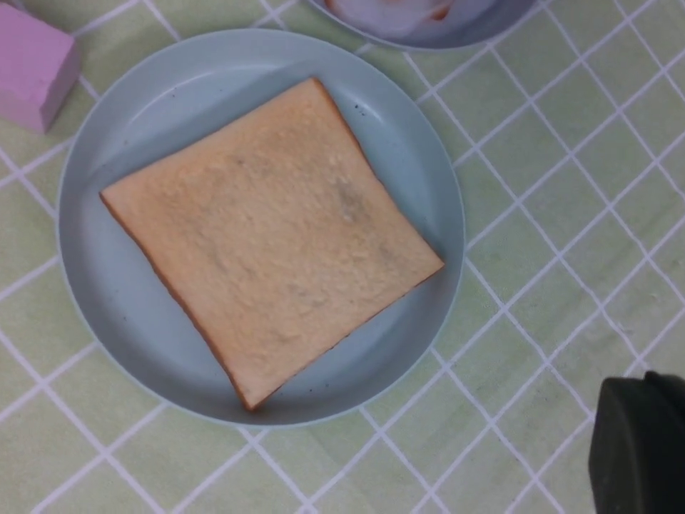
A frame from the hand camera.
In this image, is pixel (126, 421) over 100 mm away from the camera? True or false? True
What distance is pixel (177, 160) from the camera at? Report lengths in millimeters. Looks like 302 mm.
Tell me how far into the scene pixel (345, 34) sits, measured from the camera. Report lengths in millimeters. Depth: 354 mm.
